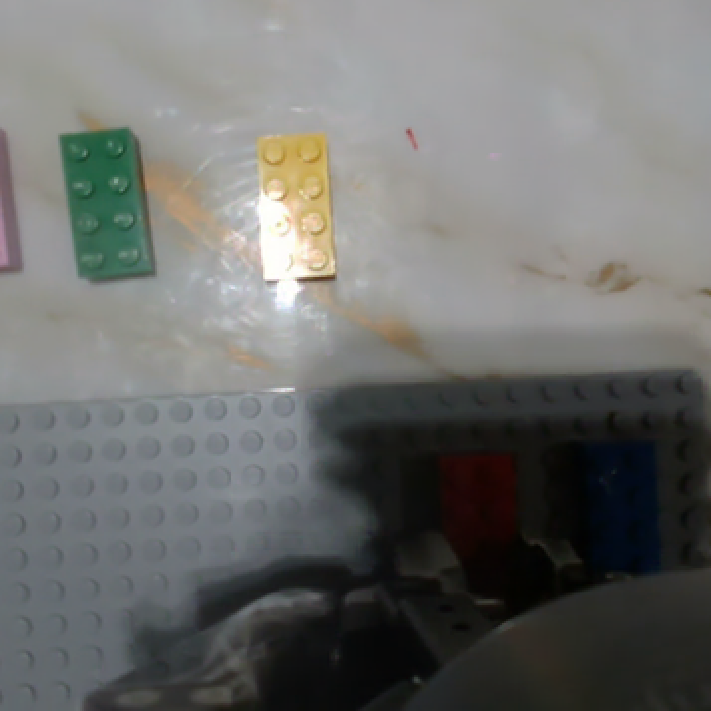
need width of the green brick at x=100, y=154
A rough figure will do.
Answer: 16 mm.
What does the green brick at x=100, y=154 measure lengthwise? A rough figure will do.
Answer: 32 mm.
